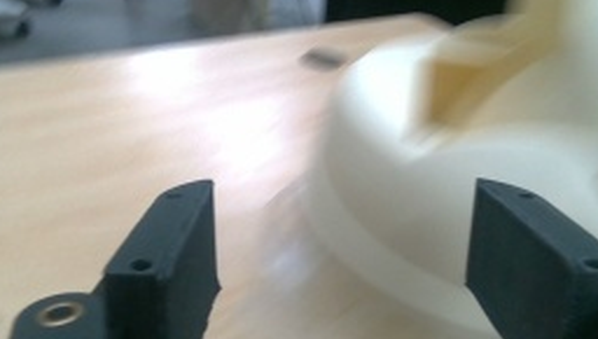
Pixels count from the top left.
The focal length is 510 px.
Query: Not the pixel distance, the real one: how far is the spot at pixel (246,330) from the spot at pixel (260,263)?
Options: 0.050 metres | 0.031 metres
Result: 0.050 metres
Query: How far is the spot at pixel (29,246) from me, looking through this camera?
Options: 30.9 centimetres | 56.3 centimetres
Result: 30.9 centimetres
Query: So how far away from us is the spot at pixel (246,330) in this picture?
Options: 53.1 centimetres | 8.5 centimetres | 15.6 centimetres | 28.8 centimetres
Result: 28.8 centimetres
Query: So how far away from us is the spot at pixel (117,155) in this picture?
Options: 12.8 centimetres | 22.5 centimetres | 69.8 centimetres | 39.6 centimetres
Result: 39.6 centimetres
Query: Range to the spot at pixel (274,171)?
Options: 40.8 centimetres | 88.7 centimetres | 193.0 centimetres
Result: 40.8 centimetres
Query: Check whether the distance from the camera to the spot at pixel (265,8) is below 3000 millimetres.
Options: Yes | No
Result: Yes
